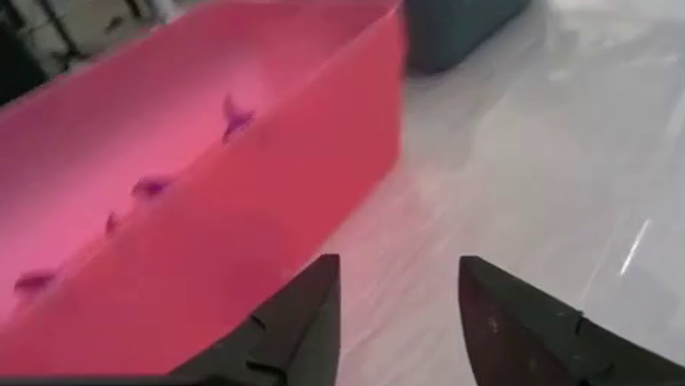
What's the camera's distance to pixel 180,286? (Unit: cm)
About 13.6cm.
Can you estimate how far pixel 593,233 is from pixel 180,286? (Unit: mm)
135mm or so.
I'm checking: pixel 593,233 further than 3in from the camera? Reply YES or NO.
YES
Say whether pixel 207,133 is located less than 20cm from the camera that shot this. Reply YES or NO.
NO
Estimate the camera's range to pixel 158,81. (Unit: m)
Pixel 158,81 sits about 0.238m away.
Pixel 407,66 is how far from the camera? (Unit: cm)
28.1cm or so.
